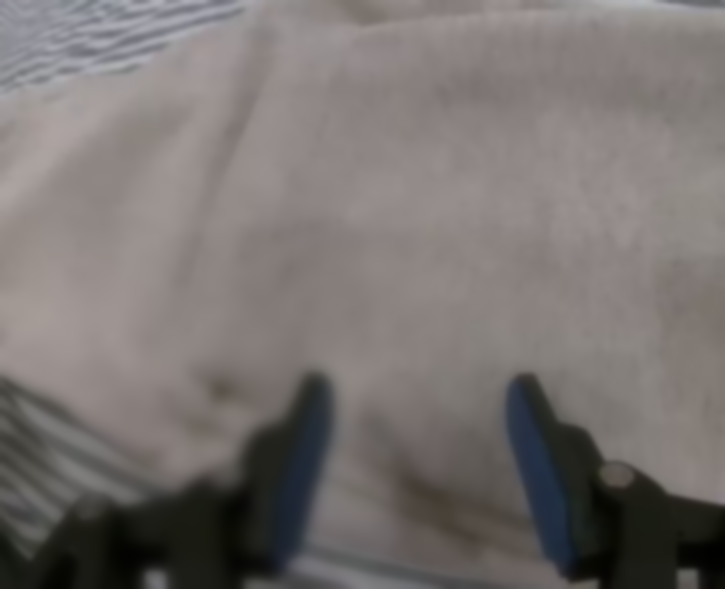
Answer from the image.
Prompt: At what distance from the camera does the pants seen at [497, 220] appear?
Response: The pants seen at [497, 220] sits about 6.1 inches away.

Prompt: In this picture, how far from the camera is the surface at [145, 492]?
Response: Its depth is about 7.6 inches.

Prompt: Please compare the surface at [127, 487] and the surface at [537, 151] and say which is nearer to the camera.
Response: The surface at [537, 151], I think.

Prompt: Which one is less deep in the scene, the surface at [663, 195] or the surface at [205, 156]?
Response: The surface at [663, 195] is the nearer one.

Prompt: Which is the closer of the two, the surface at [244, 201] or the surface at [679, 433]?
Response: The surface at [679, 433], it seems.

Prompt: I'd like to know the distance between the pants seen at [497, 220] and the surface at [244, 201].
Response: They're about 4.1 inches apart.

